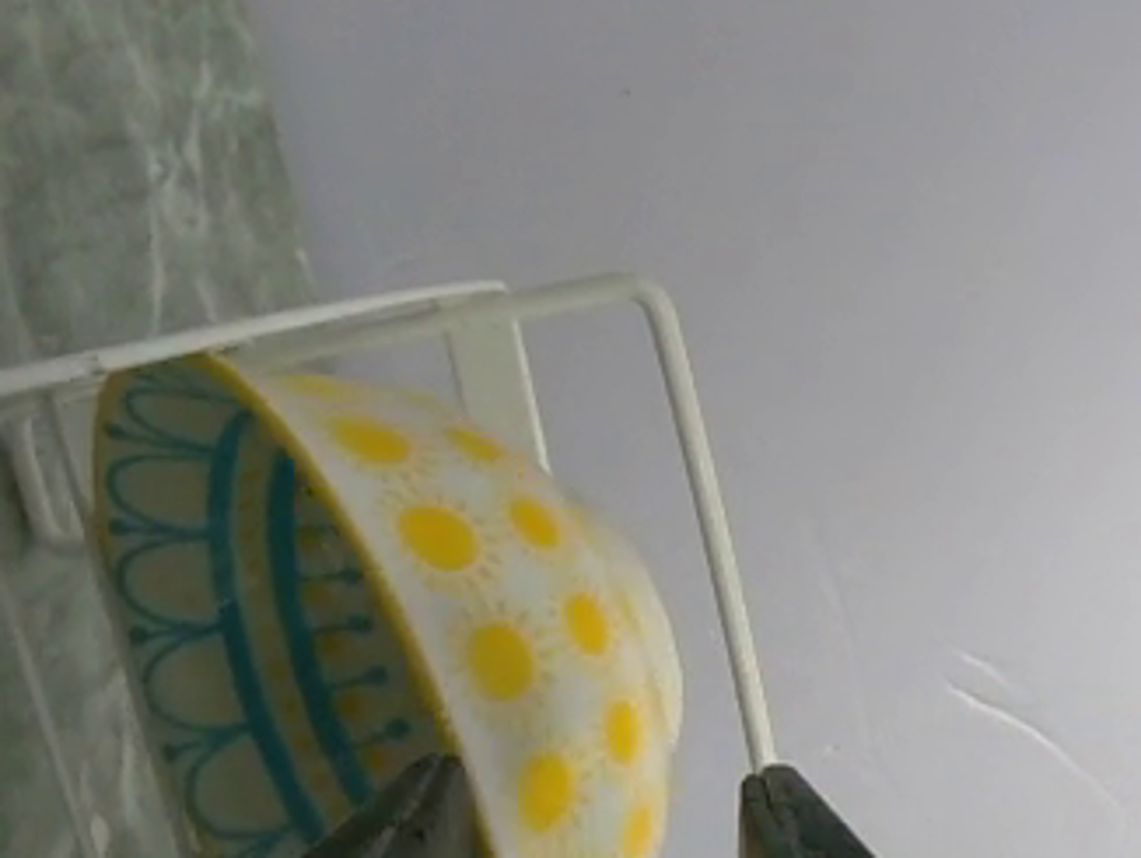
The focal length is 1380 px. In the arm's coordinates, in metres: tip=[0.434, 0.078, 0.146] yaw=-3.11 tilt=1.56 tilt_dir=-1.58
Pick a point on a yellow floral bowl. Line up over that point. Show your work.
Yellow floral bowl: at (344, 653)
Going straight down, the gripper lands at: (536, 786)
Error right in the image ≈ 0.024 m (as if seen from straight overhead; perspective puts the point's pixel left of the landing spot)
Error up in the image ≈ 0.043 m
Image right, in the arm's axes = (cos(yaw), sin(yaw)) = (cos(-3.11), sin(-3.11)) = (-1.000, -0.032)
Image up, in the arm's axes = (-sin(yaw), cos(yaw)) = (0.032, -1.000)
Move = error right · image right + error up · image up = 0.024 · (-1.000, -0.032) + 0.043 · (0.032, -1.000) = (-0.023, -0.044) m
New position = tip + move = (0.434, 0.078) + (-0.023, -0.044) = (0.411, 0.034) m
Length of the move = √((-0.023)² + (-0.044)²) = 0.050 m
Lined up before the move (within 0.02 m)? 0.050 ≥ 0.02, so no
